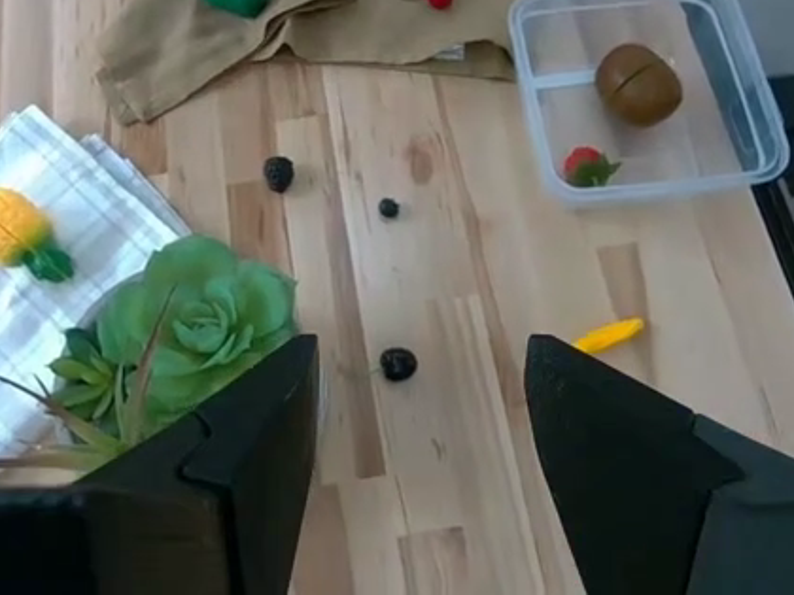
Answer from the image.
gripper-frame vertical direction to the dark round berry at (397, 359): down
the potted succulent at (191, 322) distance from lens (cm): 29.6
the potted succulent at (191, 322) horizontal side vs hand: left
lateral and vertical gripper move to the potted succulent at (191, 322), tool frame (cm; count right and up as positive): -10.1, -7.3
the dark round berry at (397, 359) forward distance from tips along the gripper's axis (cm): 27.8
